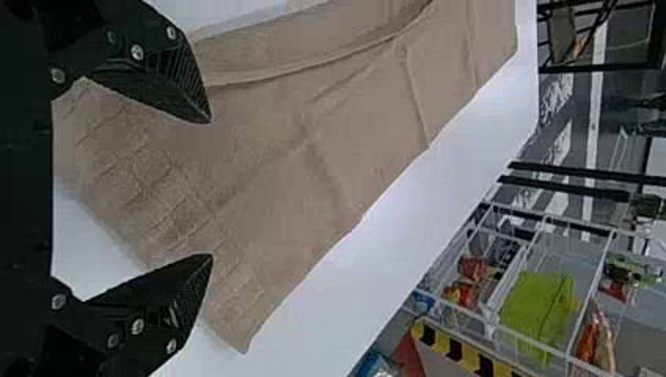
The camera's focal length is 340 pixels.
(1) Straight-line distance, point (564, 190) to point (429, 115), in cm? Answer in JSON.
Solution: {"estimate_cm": 212}
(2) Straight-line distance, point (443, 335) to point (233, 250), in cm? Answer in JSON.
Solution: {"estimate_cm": 212}
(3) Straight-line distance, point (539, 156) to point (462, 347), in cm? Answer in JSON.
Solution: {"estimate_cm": 234}
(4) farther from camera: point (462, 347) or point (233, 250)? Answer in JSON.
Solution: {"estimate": "point (462, 347)"}
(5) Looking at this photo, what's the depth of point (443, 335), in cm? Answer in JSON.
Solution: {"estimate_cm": 212}
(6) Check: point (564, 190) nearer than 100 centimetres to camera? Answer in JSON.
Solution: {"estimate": false}
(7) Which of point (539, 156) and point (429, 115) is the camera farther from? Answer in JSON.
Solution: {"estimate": "point (539, 156)"}
